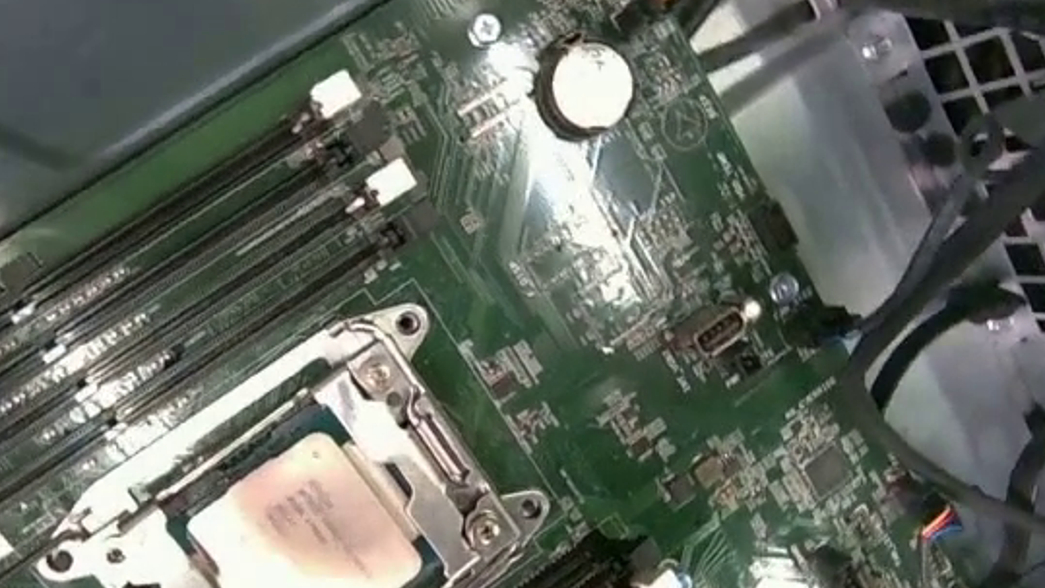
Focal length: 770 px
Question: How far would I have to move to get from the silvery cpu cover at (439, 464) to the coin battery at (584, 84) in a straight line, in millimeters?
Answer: I get 95 mm.

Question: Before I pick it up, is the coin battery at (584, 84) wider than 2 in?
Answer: No.

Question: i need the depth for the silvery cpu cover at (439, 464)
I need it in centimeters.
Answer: Maybe 18.2 cm.

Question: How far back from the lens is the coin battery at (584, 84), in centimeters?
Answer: I'd estimate 17.8 cm.

